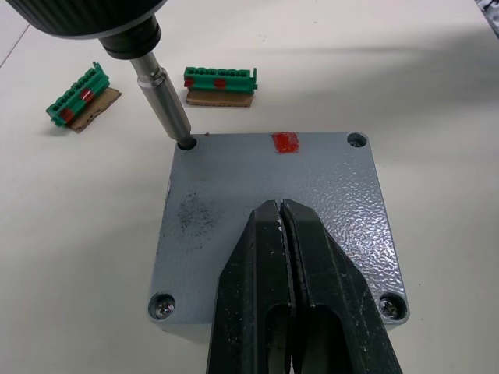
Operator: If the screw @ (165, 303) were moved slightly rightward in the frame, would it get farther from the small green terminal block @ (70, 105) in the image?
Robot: yes
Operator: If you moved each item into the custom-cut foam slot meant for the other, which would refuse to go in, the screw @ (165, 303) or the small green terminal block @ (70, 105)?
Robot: the small green terminal block
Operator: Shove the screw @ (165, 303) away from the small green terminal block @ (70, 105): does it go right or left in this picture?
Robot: right
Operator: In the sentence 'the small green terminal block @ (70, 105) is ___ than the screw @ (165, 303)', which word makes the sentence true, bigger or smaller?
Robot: bigger
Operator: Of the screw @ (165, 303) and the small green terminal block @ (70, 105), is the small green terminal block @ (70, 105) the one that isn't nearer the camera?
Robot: yes
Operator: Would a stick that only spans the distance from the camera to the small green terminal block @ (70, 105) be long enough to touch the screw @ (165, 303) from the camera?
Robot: yes
